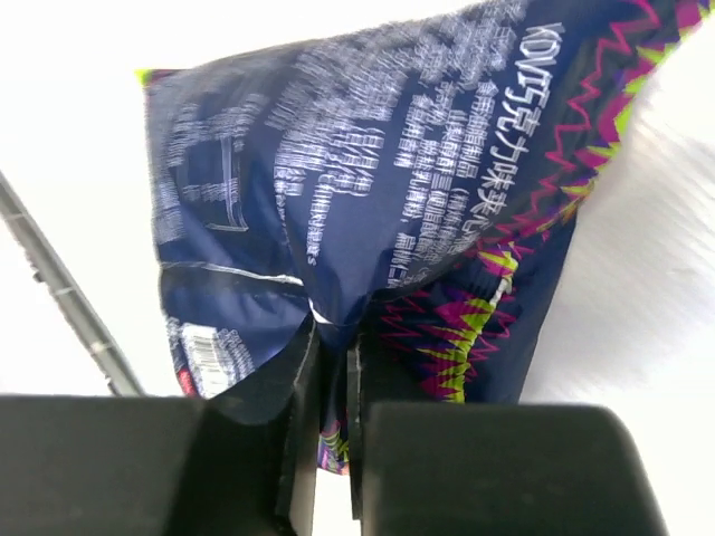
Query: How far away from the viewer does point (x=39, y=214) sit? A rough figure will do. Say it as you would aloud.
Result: Fourteen inches
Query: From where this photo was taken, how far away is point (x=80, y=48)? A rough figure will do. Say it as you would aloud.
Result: Eleven inches
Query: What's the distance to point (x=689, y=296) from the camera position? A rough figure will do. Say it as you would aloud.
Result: Five inches
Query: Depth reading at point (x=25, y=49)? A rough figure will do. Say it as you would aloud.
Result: Thirteen inches
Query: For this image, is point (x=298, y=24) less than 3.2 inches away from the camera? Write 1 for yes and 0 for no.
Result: 0
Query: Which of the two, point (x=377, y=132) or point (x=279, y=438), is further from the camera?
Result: Point (x=377, y=132)
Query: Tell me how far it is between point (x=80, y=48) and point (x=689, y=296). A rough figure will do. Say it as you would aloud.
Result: Fourteen inches
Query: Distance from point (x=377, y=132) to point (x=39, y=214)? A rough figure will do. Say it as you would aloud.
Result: Fifteen inches
